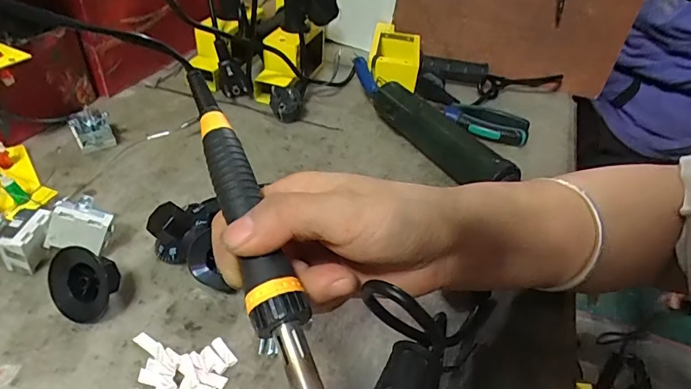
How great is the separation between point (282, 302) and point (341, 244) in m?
0.035

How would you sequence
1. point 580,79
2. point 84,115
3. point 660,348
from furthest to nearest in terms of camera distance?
point 660,348 → point 580,79 → point 84,115

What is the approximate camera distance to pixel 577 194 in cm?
27.1

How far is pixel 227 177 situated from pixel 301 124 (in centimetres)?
28.9

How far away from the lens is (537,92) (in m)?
0.603

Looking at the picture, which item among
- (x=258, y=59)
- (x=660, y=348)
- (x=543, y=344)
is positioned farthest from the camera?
(x=660, y=348)

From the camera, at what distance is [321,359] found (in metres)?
0.286

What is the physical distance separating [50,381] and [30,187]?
0.596 ft

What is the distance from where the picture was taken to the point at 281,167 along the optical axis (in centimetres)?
43.1

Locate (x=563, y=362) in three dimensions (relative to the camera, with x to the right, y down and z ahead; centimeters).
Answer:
(14.7, 11.3, 30.4)

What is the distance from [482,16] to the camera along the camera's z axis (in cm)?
53.8

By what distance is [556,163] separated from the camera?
479 mm

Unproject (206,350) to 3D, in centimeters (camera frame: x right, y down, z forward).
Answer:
(-8.6, 9.7, 28.1)

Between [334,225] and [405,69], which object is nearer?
[334,225]

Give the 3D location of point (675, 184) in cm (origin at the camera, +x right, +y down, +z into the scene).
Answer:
(21.8, -0.7, 30.0)

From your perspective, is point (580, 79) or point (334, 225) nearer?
point (334, 225)

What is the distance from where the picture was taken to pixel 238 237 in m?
0.184

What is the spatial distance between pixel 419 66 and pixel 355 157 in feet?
0.553

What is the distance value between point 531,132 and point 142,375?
438 mm

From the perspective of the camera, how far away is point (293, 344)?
17.9 cm

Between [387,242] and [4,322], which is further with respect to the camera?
[4,322]

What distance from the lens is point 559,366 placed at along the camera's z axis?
301 mm

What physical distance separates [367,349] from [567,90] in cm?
48.7
